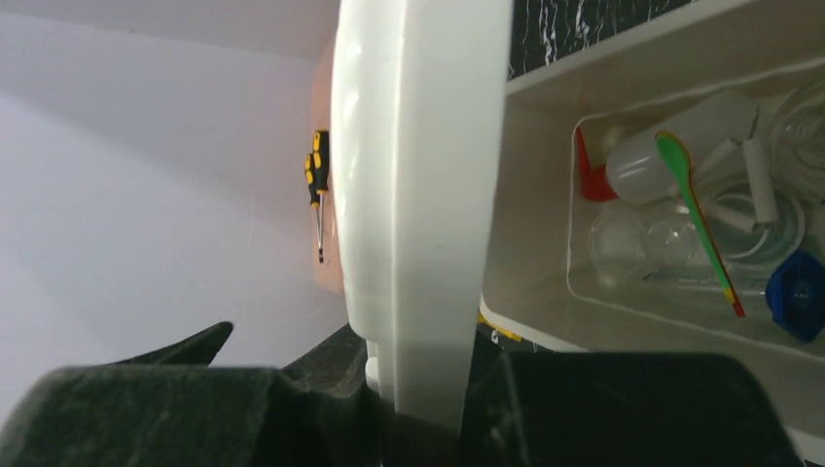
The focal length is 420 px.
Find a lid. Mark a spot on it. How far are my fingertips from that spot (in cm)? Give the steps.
Where the fingertips would meet: at (390, 287), depth ≈ 14.9 cm
Lid: at (795, 291), depth ≈ 26.7 cm
Ahead = object depth - fingertip depth = 26.7 - 14.9 = 11.8 cm
Right of the fingertips ≈ 25.2 cm
Down from the fingertips ≈ 1.7 cm
Straight-line distance = √(ahead² + right² + down²) = √(11.8² + 25.2² + 1.7²) = 27.9 cm
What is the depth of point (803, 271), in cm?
26.8
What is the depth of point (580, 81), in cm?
31.7
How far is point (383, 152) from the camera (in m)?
0.06
